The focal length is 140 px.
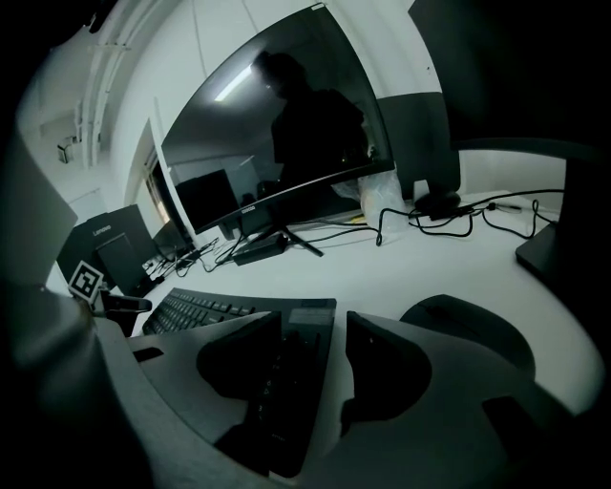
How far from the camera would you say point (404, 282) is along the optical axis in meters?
0.142

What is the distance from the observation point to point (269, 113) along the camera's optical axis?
206mm

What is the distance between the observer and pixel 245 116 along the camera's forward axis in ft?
0.713

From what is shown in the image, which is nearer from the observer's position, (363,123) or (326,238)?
(363,123)

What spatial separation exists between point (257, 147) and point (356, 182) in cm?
21.5

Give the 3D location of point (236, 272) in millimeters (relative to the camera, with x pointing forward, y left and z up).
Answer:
(304, 170, -72)

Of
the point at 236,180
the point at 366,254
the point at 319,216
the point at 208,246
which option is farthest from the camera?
the point at 208,246

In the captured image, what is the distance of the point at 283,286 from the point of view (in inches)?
8.31

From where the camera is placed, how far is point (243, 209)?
327 mm

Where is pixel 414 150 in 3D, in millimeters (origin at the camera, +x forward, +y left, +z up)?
(247, -231, 202)

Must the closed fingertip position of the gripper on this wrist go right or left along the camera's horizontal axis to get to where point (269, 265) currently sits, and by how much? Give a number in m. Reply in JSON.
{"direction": "left", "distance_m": 0.076}

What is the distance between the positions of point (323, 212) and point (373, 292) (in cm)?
28.7

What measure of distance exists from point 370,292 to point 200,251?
78.4 centimetres

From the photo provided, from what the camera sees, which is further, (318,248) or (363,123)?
(318,248)

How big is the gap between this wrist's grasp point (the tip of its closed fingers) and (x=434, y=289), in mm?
133

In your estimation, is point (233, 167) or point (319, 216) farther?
point (319, 216)

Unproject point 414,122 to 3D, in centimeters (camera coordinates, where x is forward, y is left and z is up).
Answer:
(21.6, -22.4, 25.6)

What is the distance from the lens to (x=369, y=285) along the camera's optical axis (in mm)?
158

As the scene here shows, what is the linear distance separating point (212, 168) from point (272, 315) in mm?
386

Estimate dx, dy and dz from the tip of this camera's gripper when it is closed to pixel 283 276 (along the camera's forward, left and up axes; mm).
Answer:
(127, 39, -6)

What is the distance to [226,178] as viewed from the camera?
0.989 feet

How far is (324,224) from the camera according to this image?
37.0 cm

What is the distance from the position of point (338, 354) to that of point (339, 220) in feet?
0.990

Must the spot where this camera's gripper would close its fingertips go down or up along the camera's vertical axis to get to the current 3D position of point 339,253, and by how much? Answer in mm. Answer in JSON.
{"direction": "up", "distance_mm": 33}

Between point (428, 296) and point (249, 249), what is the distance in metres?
0.330

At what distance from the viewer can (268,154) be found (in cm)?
24.7

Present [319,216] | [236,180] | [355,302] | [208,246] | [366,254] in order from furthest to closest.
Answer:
[208,246], [319,216], [236,180], [366,254], [355,302]
